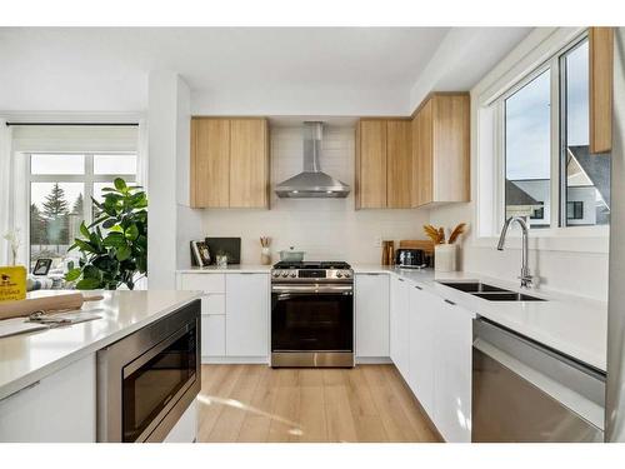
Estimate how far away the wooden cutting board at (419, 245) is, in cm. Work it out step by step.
Edges: (399, 241), (433, 247)
Physical span: about 36.0 cm
Apparent span = sqrt((433 - 399)^2 + (247 - 241)^2) = 35 px
Focal length: about 370 px
Depth = focal length * physical span / apparent span = 370 * 36.0 / 35 = 380.6 cm
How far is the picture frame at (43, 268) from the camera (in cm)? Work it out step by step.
Edges: (32, 268), (50, 268)
Physical span: about 21.4 cm
Apparent span = 50 - 32 = 18 px
Depth = focal length * physical span / apparent span = 370 * 21.4 / 18 = 439.9 cm
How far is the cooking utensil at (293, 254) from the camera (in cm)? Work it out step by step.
Edges: (279, 254), (304, 254)
Physical span: about 25.2 cm
Apparent span = 304 - 279 = 25 px
Depth = focal length * physical span / apparent span = 370 * 25.2 / 25 = 373.0 cm
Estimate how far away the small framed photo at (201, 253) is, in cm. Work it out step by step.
Edges: (198, 240), (204, 266)
Physical span: about 26.7 cm
Apparent span = sqrt((204 - 198)^2 + (266 - 240)^2) = 27 px
Depth = focal length * physical span / apparent span = 370 * 26.7 / 27 = 365.9 cm
